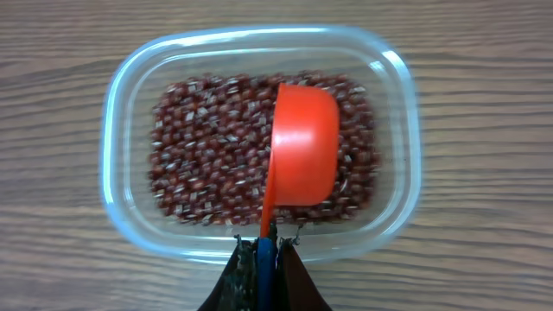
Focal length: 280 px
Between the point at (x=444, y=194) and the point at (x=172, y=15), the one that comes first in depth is the point at (x=444, y=194).
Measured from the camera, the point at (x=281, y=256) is 3.2 inches away.
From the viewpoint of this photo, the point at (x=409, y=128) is 8.0 inches away.
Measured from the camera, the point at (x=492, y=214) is 7.7 inches away.
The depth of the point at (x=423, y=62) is 8.4 inches.
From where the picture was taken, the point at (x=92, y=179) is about 8.5 inches away.
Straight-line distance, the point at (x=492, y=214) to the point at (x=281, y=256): 7.5 inches.
